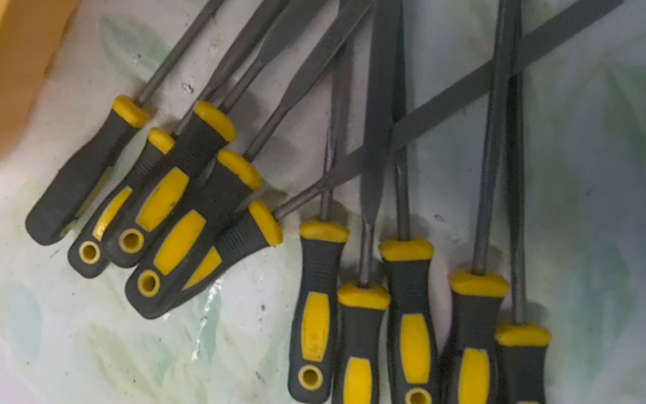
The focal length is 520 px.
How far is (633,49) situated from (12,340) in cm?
24.4

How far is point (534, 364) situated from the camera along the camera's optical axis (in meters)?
0.199

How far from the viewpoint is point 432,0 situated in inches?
7.36

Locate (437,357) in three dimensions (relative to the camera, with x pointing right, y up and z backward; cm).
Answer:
(3.6, -4.9, -19.9)

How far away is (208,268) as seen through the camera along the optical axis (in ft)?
0.608

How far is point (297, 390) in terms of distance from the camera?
193mm

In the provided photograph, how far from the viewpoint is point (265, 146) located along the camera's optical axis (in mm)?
193

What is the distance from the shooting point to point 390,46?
187mm

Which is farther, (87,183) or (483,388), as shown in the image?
(483,388)

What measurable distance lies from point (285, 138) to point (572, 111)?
0.298 ft

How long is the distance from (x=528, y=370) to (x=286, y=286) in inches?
3.18

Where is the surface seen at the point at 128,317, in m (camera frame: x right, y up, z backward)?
(-0.078, -0.044, -0.200)

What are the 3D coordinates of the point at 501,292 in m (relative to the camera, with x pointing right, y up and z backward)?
(0.053, -0.027, -0.192)

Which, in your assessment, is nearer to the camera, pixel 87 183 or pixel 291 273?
pixel 87 183

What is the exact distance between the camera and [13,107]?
15.7cm

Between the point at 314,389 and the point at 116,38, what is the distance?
0.455ft

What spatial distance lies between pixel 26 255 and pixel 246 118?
0.105 metres

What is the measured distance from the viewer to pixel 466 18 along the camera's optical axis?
189 millimetres

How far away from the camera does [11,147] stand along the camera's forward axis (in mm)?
181

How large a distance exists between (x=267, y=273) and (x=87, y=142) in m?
0.082
